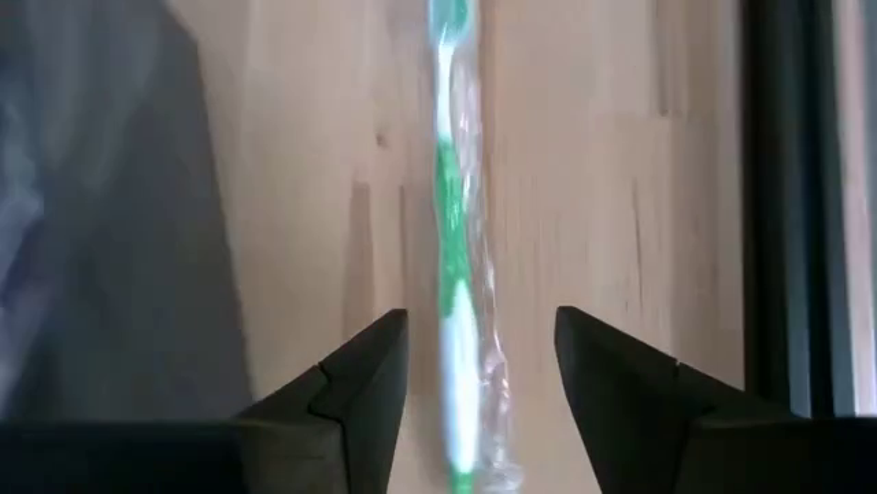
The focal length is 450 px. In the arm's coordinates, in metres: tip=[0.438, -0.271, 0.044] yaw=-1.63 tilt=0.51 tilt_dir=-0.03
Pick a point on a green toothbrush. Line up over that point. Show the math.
Green toothbrush: at (455, 275)
Spot straight below the gripper: (478, 320)
Gap right in the picture ~ -0.008 m
Gap up in the picture ~ 0.016 m
Picture right, in the arm's axes = (cos(yaw), sin(yaw)) = (cos(-1.63), sin(-1.63)) = (-0.059, -0.998)
Picture up, in the arm's axes = (-sin(yaw), cos(yaw)) = (0.998, -0.059)
Move = gap right * picture right + gap up * picture up = -0.008 * (-0.059, -0.998) + 0.016 * (0.998, -0.059) = (0.016, 0.007) m
Goal = tip + move = (0.438, -0.271) + (0.016, 0.007) = (0.454, -0.264) m
Length of the move = sqrt(0.016**2 + 0.007**2) = 0.017 m
Already lined up (within 0.02 m)? 0.017 < 0.02, so yes
